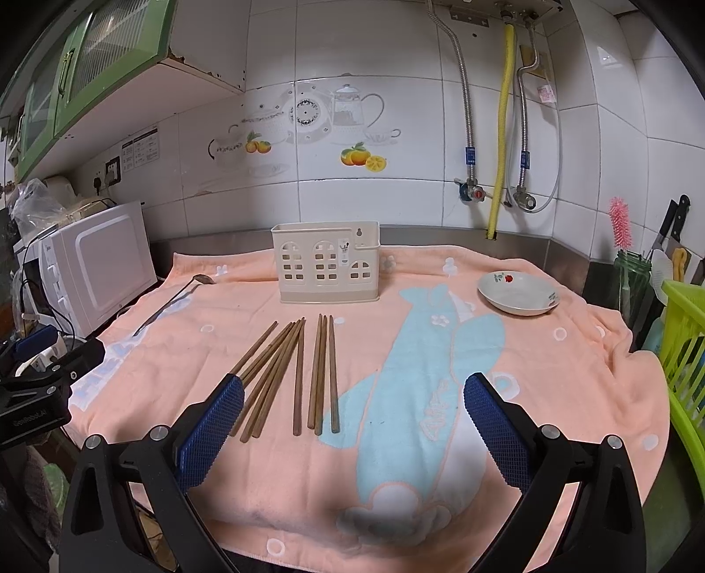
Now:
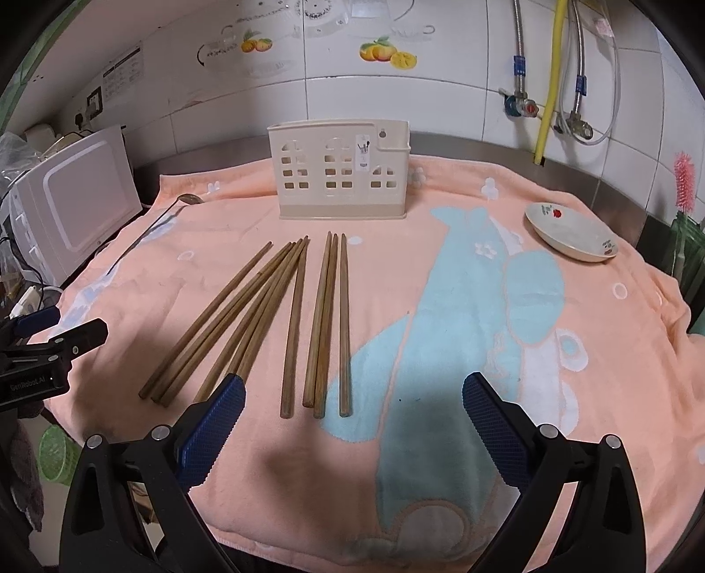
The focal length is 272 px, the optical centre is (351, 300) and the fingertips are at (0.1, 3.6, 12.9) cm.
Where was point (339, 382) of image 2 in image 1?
[331, 411]
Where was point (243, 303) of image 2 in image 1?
[260, 366]
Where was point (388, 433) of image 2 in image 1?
[363, 443]
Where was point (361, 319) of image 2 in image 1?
[343, 375]
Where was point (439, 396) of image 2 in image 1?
[396, 421]
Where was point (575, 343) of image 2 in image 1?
[508, 380]
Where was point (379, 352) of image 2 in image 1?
[356, 396]
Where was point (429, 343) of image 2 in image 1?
[391, 389]
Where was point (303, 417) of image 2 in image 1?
[308, 434]
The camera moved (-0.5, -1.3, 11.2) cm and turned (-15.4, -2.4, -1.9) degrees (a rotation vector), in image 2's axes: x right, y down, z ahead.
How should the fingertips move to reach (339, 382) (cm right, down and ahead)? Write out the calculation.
In image 1: (331, 411)
Lens distortion: too large to triangulate
Depth ≈ 18.9 cm
Right of the camera ≈ -0.9 cm
Down from the camera ≈ 5.9 cm
From the fingertips = (right, down, depth) − fingertips = (-0.9, 5.9, 18.9) − (0.1, 3.6, 12.9) = (-1.0, 2.3, 6.0) cm
Between the fingers? no
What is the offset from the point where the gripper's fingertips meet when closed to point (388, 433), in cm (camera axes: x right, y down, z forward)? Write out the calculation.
In image 1: (363, 443)
Lens distortion: too large to triangulate
Depth ≈ 15.9 cm
Right of the camera ≈ 2.4 cm
Down from the camera ≈ 8.6 cm
From the fingertips = (right, down, depth) − fingertips = (2.4, 8.6, 15.9) − (0.1, 3.6, 12.9) = (2.3, 5.0, 3.0) cm
Between the fingers? no
